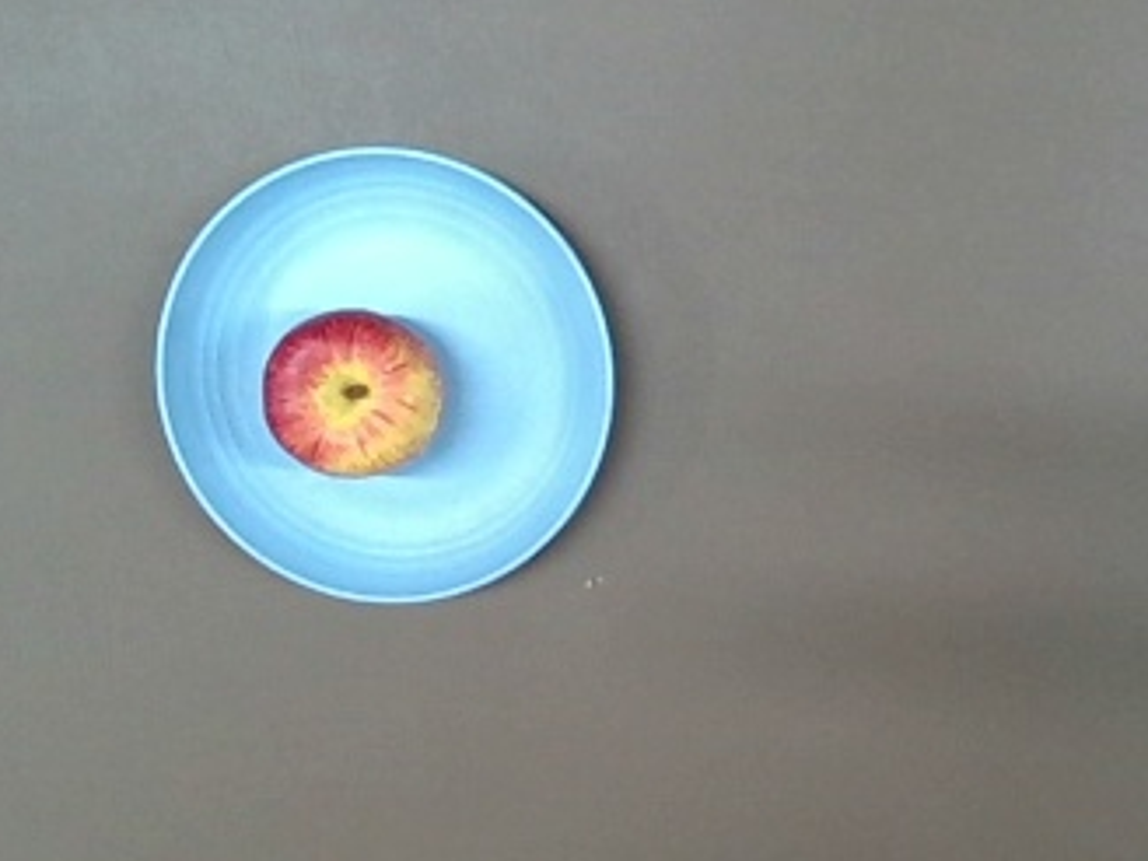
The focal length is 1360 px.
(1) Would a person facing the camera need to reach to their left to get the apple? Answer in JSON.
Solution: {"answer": "no"}
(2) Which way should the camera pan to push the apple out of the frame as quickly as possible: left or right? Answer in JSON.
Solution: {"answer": "right"}
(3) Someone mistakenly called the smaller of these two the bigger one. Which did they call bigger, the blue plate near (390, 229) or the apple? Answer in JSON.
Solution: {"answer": "the apple"}
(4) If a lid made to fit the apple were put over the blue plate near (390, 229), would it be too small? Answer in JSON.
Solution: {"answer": "yes"}
